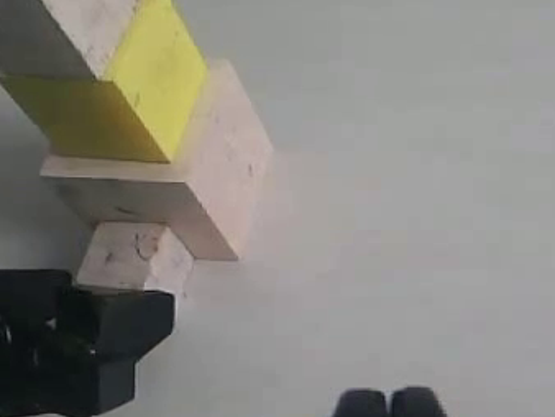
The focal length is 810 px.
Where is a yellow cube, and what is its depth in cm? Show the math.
Pixel: (130, 115)
Edges: (49, 139), (194, 46)
Span in pixels = sqrt((194 - 49)^2 + (139 - 46)^2) = 172 px
Physical span: about 8.2 cm
Distance = focal length * physical span / span in pixels = 810 * 8.2 / 172 = 38.6 cm
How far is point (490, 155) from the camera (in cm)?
45.2
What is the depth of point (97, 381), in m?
0.33
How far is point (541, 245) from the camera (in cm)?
41.6
